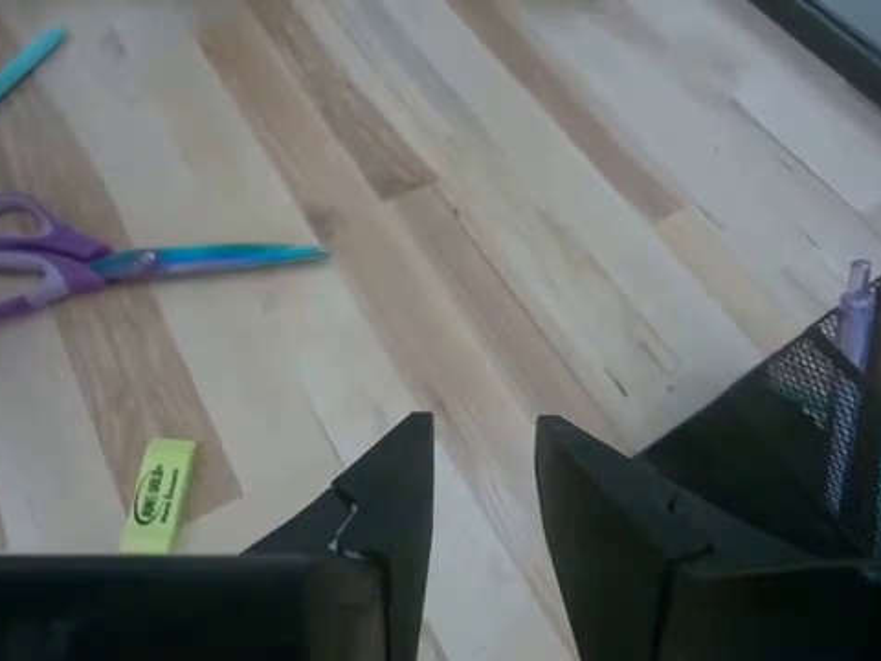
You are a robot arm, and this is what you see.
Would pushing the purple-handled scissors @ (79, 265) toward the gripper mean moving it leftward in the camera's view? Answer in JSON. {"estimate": "no"}
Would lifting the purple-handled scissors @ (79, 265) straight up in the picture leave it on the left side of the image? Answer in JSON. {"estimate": "yes"}
